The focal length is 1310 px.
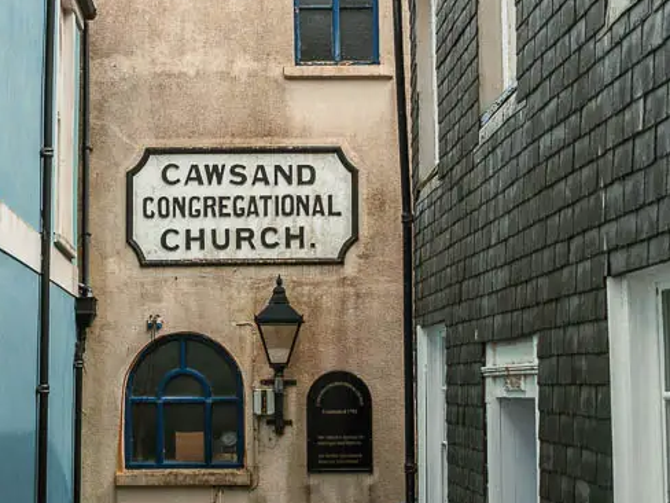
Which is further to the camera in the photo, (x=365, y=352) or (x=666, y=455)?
(x=365, y=352)

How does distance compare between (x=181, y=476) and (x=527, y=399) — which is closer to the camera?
(x=527, y=399)

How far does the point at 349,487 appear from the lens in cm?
1305

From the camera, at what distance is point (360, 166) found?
1337 cm

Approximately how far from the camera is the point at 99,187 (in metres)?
13.1

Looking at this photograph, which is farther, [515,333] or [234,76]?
[234,76]

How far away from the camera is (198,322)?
1310 centimetres

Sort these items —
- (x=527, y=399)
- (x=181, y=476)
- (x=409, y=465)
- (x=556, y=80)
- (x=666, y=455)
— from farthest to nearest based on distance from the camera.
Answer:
(x=181, y=476), (x=409, y=465), (x=527, y=399), (x=556, y=80), (x=666, y=455)

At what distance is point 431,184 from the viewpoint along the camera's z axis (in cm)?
955

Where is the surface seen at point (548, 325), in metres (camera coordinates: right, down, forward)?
(0.95, 0.33, 6.00)

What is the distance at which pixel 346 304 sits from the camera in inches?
522

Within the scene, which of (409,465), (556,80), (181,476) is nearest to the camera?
(556,80)

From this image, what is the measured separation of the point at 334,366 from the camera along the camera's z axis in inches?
518

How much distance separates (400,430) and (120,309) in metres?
3.03

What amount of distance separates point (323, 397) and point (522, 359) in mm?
6656

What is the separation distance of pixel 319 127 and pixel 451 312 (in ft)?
17.0

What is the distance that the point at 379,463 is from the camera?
13.1 meters

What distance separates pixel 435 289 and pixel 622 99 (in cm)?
447

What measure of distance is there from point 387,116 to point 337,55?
826 millimetres

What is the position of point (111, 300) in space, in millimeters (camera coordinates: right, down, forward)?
(-2236, 490, 13061)

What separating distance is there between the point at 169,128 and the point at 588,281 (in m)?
8.54

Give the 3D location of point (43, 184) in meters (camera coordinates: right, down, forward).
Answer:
(-2.29, -0.52, 10.18)

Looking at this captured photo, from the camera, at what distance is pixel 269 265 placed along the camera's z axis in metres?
13.2
